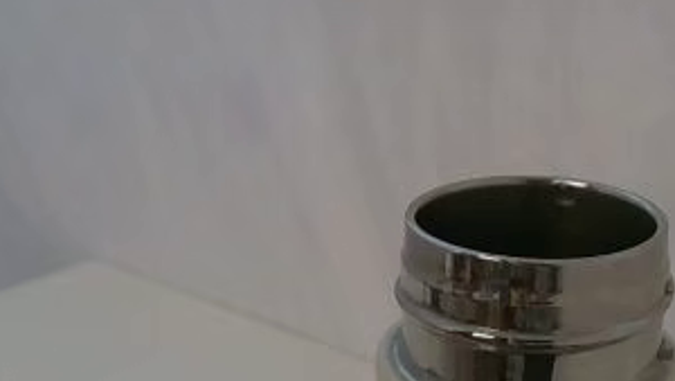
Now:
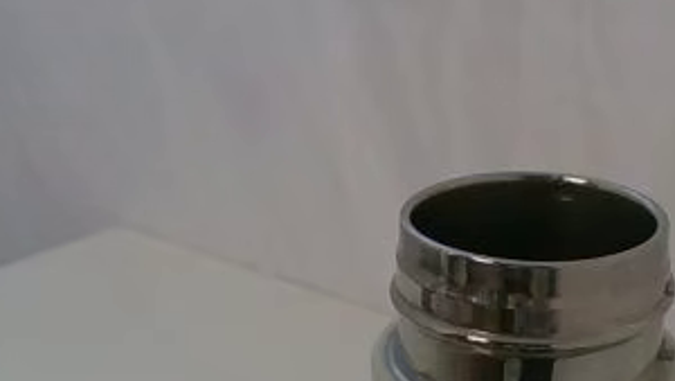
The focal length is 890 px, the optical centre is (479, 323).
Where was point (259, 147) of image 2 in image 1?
[238, 189]
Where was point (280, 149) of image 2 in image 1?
[259, 192]
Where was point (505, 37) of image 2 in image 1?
[481, 94]
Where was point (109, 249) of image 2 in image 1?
[85, 283]
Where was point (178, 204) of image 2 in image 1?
[156, 241]
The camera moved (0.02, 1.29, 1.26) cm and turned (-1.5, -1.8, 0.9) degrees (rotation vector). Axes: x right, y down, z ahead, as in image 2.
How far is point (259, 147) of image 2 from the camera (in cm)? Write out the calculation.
Same point in image 1: (238, 189)
Lens distortion: small
With the camera's turn undone = (238, 189) rotated by (1.5, 1.8, -0.9) degrees = (265, 170)
Disparity in y = 170 − 147 = 23 px
Pixels from centre = 170 − 323 = -153 px
Depth = (focal length × move down − pixels from centre × move ahead) ÷ disparity = (890 × 1.29 − (-153) × 1.26) ÷ 23 = (1148.1 − (-192.78)) ÷ 23 = 1340.88 ÷ 23 = 58.3 cm
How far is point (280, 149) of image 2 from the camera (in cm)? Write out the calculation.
Same point in image 1: (259, 192)
Lens distortion: small
With the camera's turn undone = (259, 192) rotated by (1.5, 1.8, -0.9) degrees = (285, 172)
Disparity in y = 172 − 149 = 23 px
Pixels from centre = 172 − 323 = -151 px
Depth = (focal length × move down − pixels from centre × move ahead) ÷ disparity = (890 × 1.29 − (-151) × 1.26) ÷ 23 = (1148.1 − (-190.26)) ÷ 23 = 1338.36 ÷ 23 = 58.2 cm
